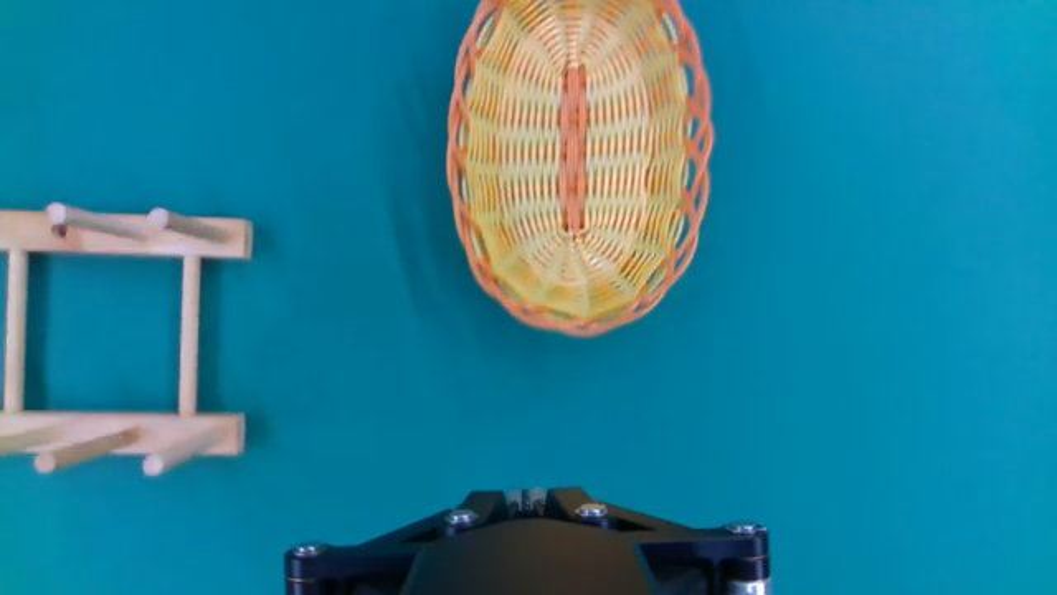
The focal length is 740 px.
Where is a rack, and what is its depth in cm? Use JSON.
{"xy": [189, 437], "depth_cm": 39.5}
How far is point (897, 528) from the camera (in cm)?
47.1
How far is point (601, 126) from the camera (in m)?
0.452
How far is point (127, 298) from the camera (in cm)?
43.7
